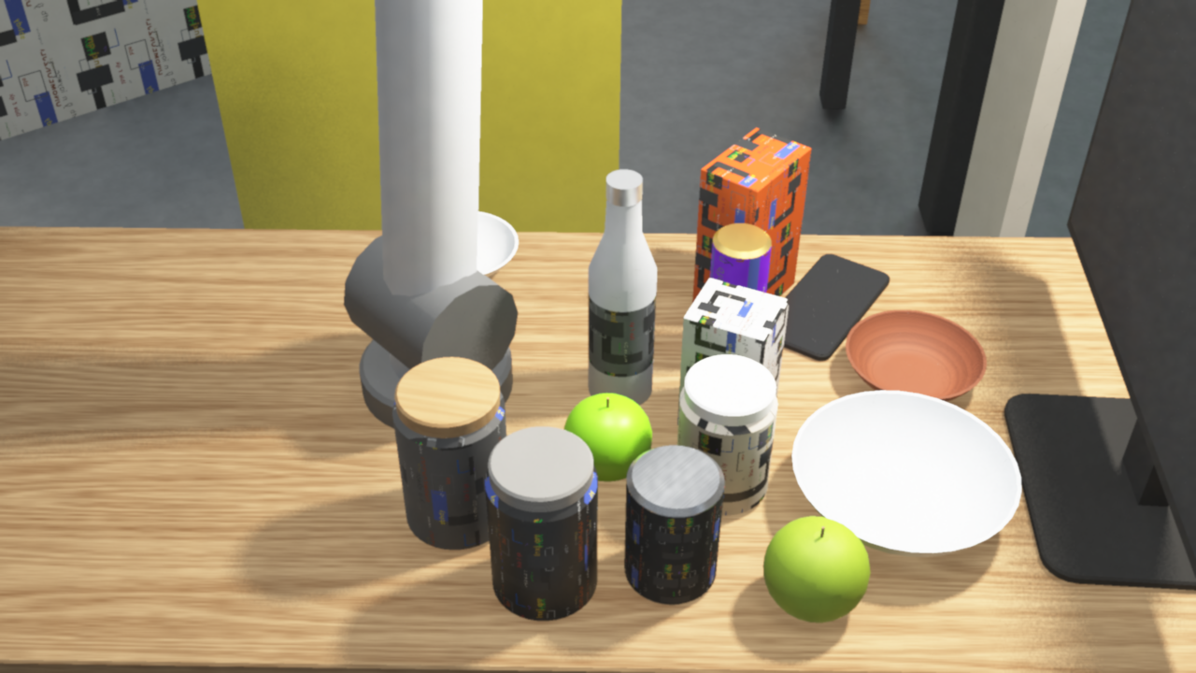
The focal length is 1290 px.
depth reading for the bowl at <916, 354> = 1.24 metres
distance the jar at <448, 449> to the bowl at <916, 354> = 0.50 metres
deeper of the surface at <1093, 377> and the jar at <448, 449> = the surface at <1093, 377>
